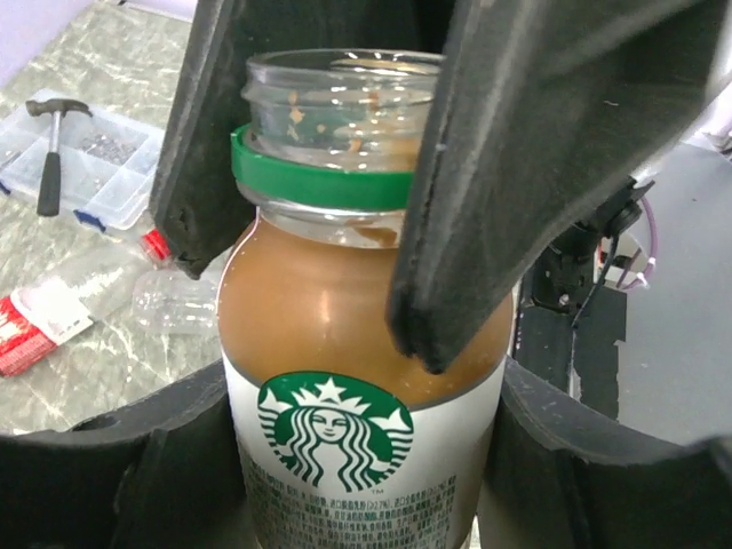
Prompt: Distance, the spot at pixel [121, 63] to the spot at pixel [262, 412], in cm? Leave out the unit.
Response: 78.0

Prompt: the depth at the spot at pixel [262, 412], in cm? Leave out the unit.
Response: 7.8

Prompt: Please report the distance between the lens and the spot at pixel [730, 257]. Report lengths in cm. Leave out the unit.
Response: 61.2

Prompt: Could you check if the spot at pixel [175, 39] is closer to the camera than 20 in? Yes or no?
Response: No.

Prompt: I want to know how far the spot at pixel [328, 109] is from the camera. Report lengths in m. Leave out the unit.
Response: 0.062

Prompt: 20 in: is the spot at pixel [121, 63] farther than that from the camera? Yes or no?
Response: Yes.

